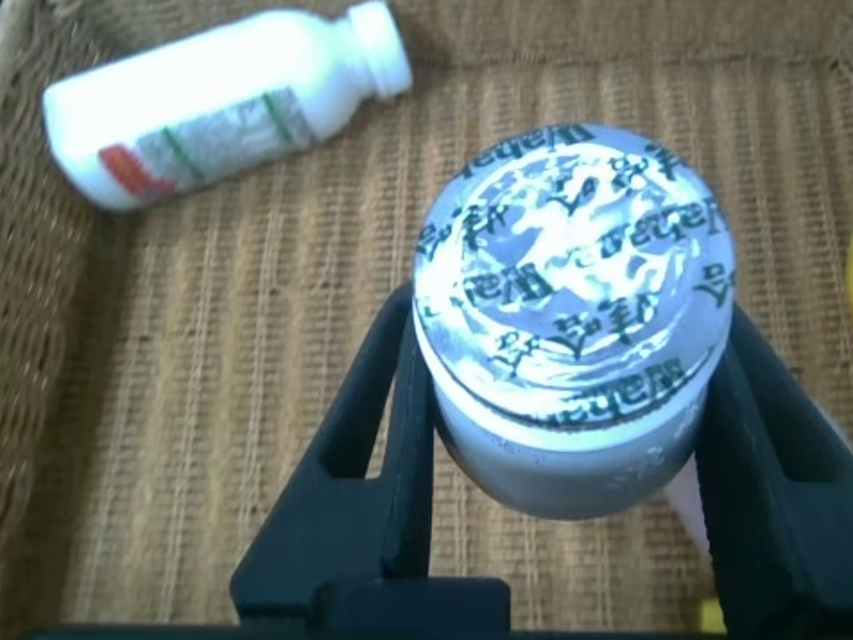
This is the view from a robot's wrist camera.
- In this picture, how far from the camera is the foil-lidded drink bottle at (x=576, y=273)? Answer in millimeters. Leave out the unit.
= 82
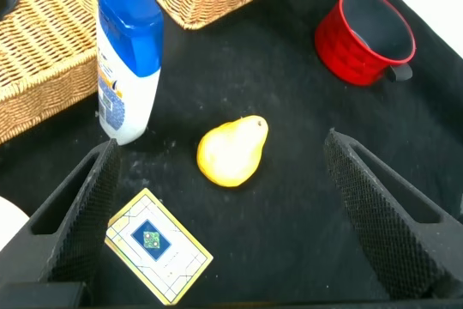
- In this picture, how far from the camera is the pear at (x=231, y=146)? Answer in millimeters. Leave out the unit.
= 280
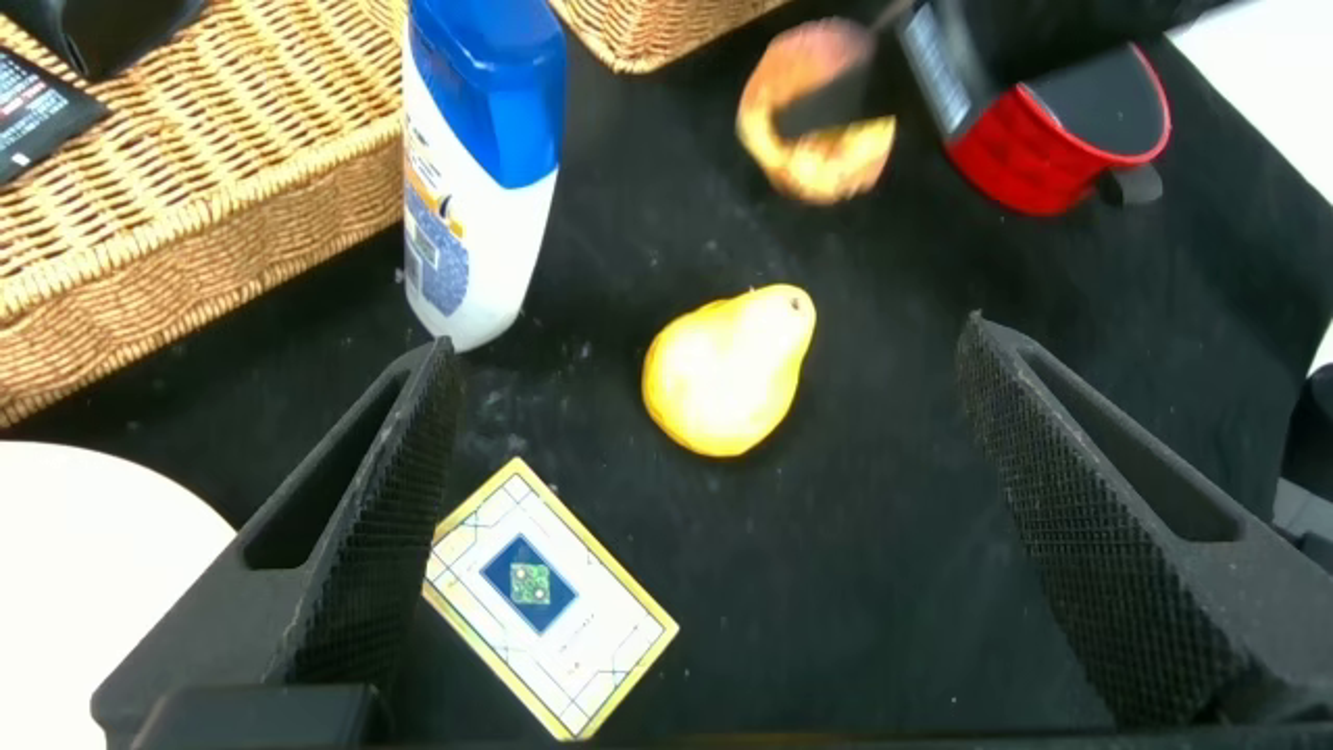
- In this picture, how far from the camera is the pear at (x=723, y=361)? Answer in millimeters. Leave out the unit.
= 281
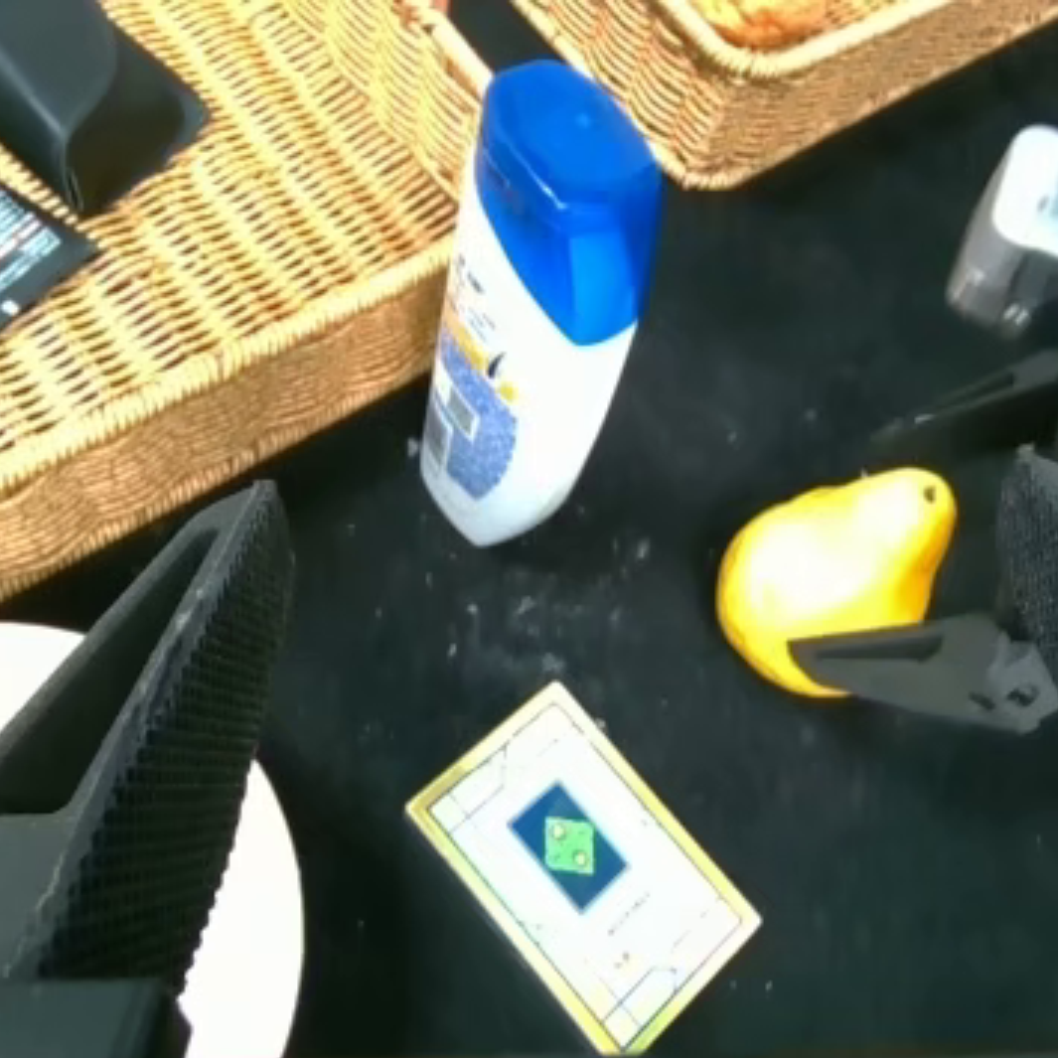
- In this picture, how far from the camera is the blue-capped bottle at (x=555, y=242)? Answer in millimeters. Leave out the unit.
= 205
